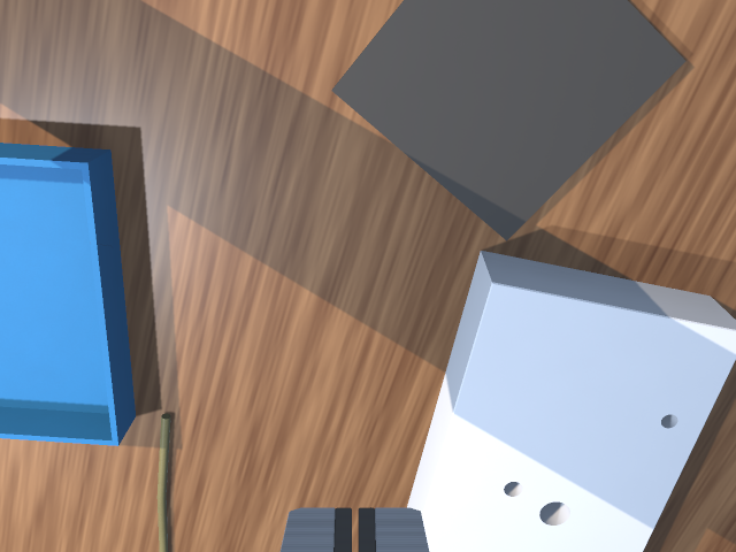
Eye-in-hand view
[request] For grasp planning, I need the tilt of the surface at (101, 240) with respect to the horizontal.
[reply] 89°
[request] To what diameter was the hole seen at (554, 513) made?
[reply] 1.4cm
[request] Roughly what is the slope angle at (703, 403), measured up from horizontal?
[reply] 0°
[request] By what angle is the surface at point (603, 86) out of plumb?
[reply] 90°
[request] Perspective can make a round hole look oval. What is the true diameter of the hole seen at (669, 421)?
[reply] 0.7cm
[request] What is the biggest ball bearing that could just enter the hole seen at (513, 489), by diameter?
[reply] 0.8cm
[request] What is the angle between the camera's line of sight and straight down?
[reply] 23°
